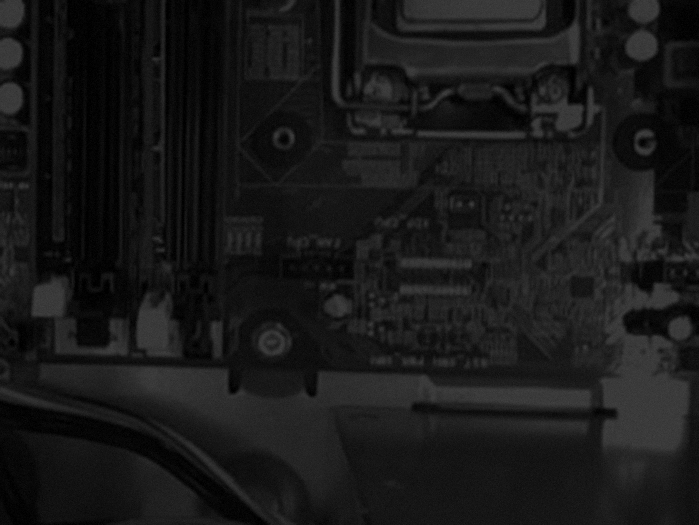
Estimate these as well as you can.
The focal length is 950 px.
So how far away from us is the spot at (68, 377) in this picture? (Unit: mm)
approx. 209 mm
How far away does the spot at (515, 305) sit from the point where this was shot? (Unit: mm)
approx. 208 mm
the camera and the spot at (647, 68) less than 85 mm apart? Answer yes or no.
no
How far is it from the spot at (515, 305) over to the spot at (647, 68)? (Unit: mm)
approx. 55 mm
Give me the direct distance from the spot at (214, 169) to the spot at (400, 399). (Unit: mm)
approx. 65 mm
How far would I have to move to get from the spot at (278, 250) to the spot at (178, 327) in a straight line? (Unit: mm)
approx. 27 mm
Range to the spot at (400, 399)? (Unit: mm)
approx. 212 mm
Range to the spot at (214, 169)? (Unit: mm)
approx. 199 mm
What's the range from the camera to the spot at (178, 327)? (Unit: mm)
approx. 200 mm
